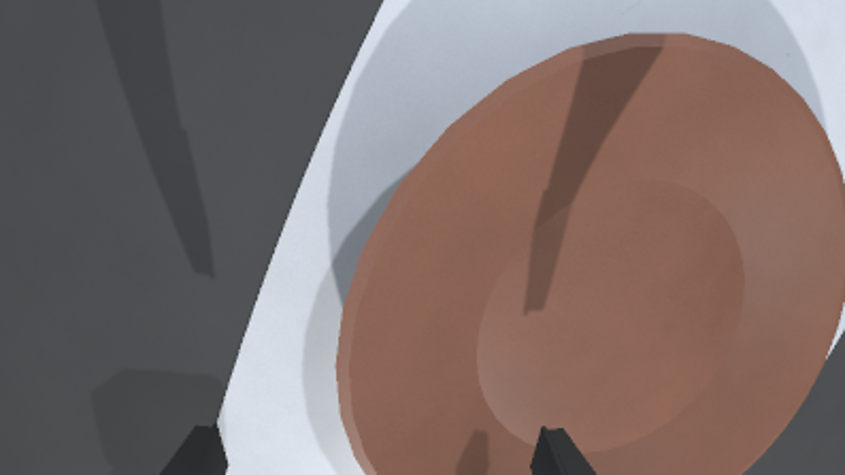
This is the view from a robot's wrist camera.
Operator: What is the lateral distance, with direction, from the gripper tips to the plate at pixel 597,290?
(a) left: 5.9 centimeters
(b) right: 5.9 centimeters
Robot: (b) right: 5.9 centimeters
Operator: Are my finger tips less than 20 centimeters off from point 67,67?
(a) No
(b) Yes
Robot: (b) Yes
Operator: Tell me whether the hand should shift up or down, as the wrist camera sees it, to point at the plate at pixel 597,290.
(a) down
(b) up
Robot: (b) up
